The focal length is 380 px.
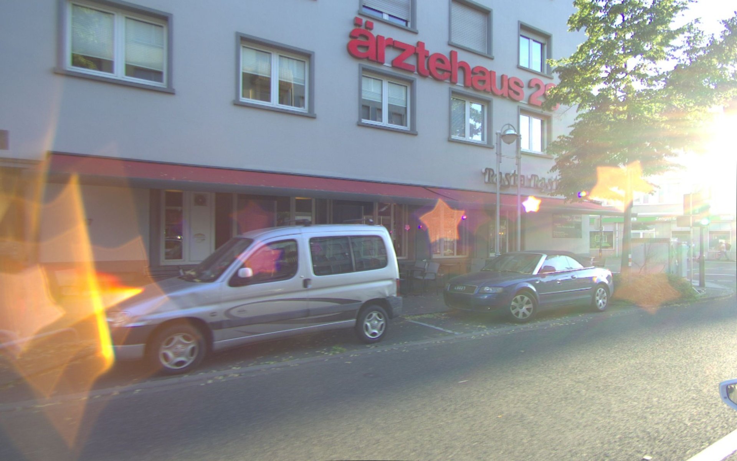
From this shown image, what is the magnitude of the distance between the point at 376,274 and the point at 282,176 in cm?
409

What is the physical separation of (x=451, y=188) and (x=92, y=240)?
932 centimetres

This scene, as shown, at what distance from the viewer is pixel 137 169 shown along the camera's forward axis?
6968 millimetres

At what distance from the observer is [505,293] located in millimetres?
7185

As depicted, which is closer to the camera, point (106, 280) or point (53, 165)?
point (53, 165)

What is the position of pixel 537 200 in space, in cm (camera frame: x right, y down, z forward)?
(553, -105, 1253)

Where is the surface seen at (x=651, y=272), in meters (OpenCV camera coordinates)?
(7.74, 1.06, 10.46)

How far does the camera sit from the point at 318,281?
523 cm

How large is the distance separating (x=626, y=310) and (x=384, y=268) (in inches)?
242

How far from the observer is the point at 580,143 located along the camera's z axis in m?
11.5

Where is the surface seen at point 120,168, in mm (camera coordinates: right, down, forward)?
(-4540, -1130, 6840)

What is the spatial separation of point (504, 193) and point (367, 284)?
8.84 m

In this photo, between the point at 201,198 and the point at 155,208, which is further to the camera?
the point at 201,198

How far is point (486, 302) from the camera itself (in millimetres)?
7198

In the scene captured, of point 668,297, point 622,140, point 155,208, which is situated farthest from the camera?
point 622,140

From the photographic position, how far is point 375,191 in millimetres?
8797

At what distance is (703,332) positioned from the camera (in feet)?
20.7

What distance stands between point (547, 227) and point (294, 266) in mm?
12939

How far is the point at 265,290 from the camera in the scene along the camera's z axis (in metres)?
4.84

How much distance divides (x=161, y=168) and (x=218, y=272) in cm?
405

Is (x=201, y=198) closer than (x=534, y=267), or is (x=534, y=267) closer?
(x=534, y=267)

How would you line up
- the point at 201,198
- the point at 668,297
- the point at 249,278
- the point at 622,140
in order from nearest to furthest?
the point at 249,278 → the point at 201,198 → the point at 668,297 → the point at 622,140

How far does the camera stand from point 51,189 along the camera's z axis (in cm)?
739
